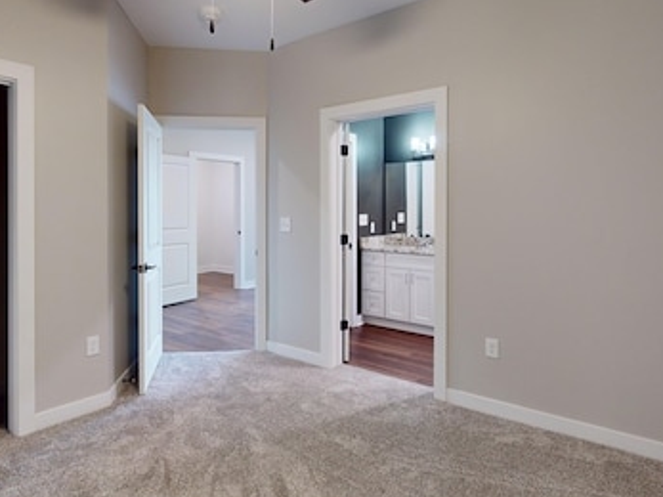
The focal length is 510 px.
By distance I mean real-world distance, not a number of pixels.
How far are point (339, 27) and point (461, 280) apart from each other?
7.08 feet

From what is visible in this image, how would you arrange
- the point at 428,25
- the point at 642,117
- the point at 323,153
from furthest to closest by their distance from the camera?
the point at 323,153 > the point at 428,25 > the point at 642,117

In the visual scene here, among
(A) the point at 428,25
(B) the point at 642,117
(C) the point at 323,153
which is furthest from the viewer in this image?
(C) the point at 323,153

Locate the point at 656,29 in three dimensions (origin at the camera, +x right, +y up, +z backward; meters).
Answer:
(1.62, 1.10, -2.63)

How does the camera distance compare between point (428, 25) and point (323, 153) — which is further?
point (323, 153)

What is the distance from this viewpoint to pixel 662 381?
2.66 m

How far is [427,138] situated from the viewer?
593 cm

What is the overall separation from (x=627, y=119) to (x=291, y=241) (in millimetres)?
2601

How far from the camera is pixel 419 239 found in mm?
5702

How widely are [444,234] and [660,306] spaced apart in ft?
4.11

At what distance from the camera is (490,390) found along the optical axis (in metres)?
3.27

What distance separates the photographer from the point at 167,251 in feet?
23.1

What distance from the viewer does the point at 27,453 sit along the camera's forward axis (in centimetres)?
257

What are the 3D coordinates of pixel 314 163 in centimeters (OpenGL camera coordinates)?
(-15, 70, -418)

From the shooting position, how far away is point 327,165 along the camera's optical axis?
410 centimetres

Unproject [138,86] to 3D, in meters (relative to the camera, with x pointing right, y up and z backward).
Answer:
(-1.54, 1.28, -3.97)

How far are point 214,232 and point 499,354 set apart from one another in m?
7.86

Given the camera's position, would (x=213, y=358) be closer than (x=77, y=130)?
No

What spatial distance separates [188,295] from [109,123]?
4.37 metres

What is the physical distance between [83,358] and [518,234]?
111 inches

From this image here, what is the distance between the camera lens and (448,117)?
3.41 meters

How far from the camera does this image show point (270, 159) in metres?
4.49

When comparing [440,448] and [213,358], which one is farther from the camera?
[213,358]
